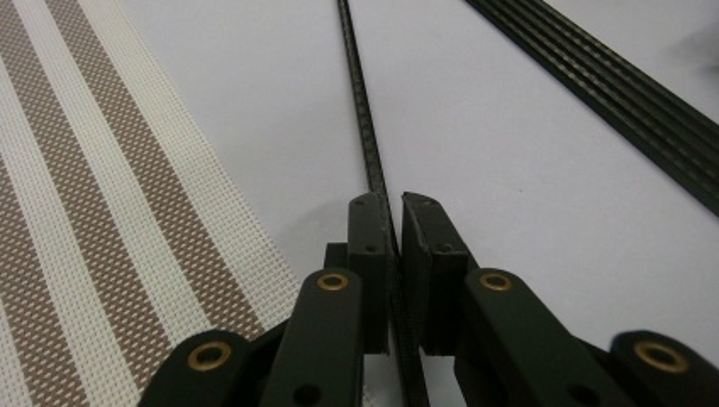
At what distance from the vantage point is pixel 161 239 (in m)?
0.112

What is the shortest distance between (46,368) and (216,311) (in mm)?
45

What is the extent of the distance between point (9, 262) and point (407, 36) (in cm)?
15.7

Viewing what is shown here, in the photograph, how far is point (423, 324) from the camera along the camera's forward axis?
0.257ft

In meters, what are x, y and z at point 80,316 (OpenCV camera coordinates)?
(-0.078, 0.032, 0.102)

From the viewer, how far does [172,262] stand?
109 mm

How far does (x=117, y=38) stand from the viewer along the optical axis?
14.9 cm

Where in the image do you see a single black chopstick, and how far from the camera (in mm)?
[362, 111], 133 mm

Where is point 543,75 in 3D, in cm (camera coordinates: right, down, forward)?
(7.2, -5.0, 14.3)

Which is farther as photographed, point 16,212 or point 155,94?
point 155,94

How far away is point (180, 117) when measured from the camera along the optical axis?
13.2 centimetres

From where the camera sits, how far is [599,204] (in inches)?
4.70

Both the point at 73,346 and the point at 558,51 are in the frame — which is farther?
the point at 558,51

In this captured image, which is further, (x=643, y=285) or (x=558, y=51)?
(x=558, y=51)

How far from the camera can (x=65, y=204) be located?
0.117m

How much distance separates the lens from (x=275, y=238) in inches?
4.46

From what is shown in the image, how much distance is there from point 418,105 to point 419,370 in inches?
3.56

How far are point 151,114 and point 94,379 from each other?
0.087m
